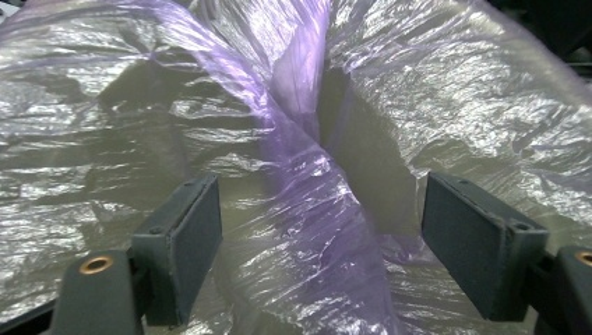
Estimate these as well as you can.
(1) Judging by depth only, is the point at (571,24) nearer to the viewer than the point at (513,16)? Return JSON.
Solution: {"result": true}
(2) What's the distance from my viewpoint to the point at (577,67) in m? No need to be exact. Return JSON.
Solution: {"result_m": 1.5}
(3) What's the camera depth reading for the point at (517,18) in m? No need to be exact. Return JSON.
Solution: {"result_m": 1.7}
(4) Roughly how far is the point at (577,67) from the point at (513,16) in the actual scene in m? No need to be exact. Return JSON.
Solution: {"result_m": 0.4}
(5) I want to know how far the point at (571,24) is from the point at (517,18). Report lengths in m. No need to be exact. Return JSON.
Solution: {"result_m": 0.4}
